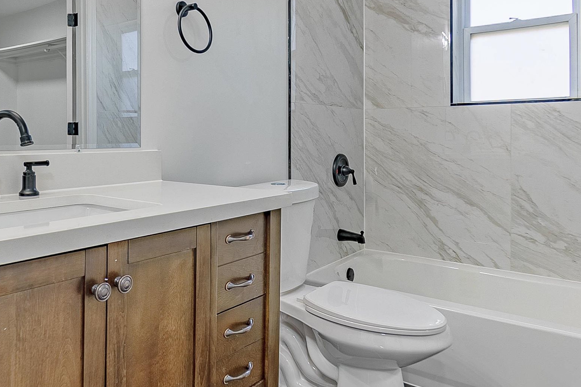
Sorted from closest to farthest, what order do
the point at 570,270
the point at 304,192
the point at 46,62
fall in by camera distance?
the point at 46,62 → the point at 304,192 → the point at 570,270

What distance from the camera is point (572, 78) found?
2758mm

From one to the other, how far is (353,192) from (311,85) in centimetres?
75

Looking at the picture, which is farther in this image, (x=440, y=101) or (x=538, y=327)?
(x=440, y=101)

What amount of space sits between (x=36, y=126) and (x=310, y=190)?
113 centimetres

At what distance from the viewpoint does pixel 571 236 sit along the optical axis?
9.20 ft

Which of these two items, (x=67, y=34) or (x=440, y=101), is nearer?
(x=67, y=34)

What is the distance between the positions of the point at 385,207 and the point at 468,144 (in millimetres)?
592

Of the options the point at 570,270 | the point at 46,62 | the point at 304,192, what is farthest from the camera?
the point at 570,270

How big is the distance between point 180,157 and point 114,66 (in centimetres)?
44

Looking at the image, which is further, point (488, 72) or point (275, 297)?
point (488, 72)

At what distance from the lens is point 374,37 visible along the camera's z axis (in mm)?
3171

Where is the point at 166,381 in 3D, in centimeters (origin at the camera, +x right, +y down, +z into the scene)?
(-26, 38, 110)

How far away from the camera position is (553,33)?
2.79 meters

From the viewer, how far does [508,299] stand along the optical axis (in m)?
2.90

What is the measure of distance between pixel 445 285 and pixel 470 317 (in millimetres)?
699

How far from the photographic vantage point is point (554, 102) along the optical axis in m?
2.78

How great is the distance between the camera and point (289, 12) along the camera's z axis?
2456 millimetres

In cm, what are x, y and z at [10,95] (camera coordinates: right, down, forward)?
(-73, -25, 125)

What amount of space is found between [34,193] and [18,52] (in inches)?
15.4

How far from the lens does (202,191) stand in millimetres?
1449

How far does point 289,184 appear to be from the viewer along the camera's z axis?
2.20 m

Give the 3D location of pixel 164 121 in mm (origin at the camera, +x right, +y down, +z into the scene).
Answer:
(-448, -258, 1787)
